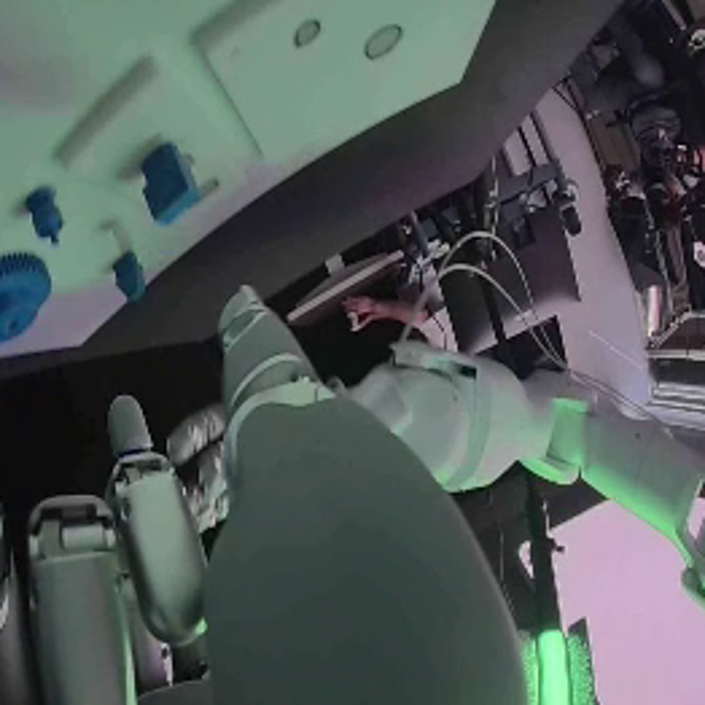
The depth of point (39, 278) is 15 cm.
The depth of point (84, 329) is 27 cm.
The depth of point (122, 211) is 18 cm.
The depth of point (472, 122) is 38 cm.
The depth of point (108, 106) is 11 cm.
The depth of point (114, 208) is 17 cm.
